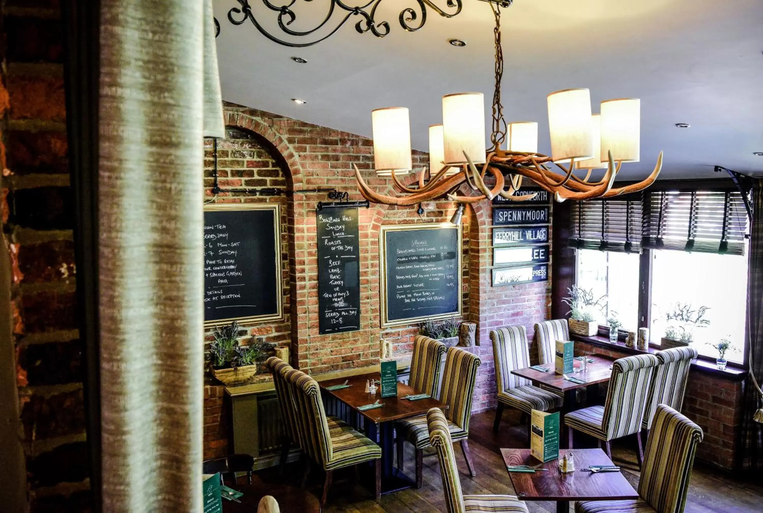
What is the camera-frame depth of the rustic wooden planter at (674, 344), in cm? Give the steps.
Edges: (660, 343), (688, 343)
True size across the view: about 24.3 cm
Size in the image = 688 - 660 = 28 px
Focal length: about 590 px
Depth = focal length * true size / size in the image = 590 * 24.3 / 28 = 512.0 cm
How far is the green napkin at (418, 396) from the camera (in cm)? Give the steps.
Edges: (404, 398), (430, 395)
True size across the view: about 19.9 cm
Size in the image = sqrt((430 - 404)^2 + (398 - 395)^2) = 26 px
Depth = focal length * true size / size in the image = 590 * 19.9 / 26 = 451.6 cm
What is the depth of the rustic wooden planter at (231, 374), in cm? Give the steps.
Edges: (211, 373), (256, 369)
True size across the view: about 34.9 cm
Size in the image = sqrt((256 - 211)^2 + (373 - 369)^2) = 45 px
Depth = focal length * true size / size in the image = 590 * 34.9 / 45 = 457.6 cm
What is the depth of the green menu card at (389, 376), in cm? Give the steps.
Edges: (389, 360), (389, 397)
True size across the view: about 27.2 cm
Size in the image = 397 - 360 = 37 px
Depth = focal length * true size / size in the image = 590 * 27.2 / 37 = 433.7 cm
